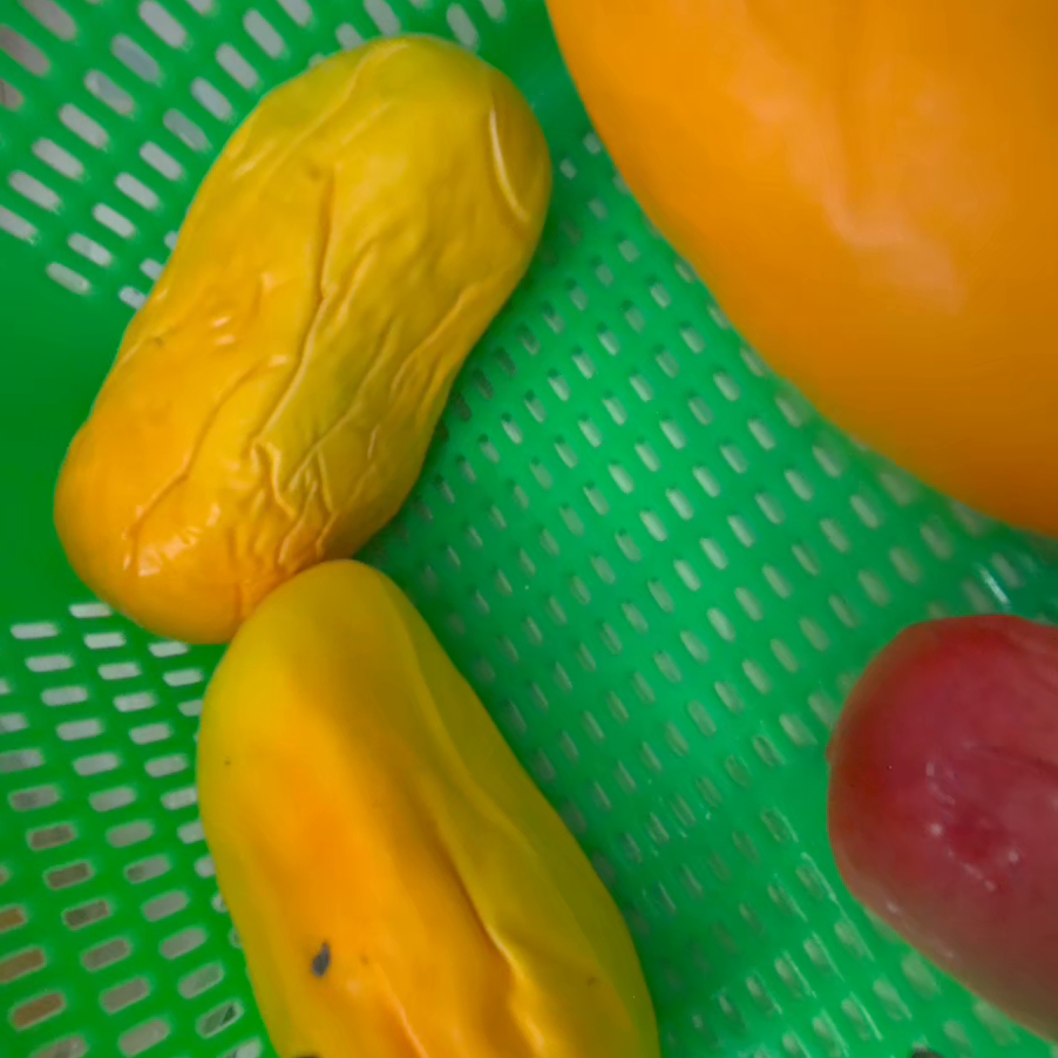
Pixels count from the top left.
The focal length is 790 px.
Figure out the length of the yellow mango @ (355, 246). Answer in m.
0.117 m

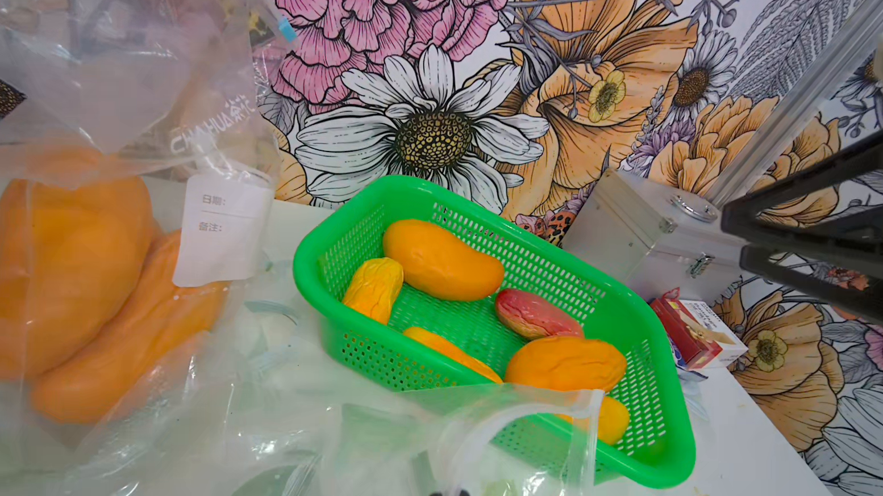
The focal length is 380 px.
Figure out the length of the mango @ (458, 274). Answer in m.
0.147 m

